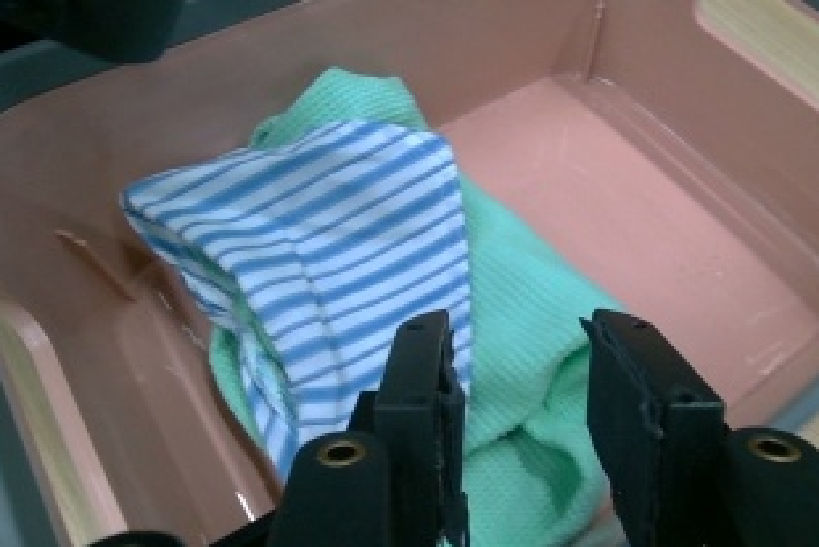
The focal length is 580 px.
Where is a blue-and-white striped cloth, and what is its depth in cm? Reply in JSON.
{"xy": [307, 231], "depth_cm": 19.5}
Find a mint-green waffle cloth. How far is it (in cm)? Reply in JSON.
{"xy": [532, 469], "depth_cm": 18.4}
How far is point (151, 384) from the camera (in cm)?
20.1
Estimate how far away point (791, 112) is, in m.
0.218
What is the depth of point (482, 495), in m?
0.181
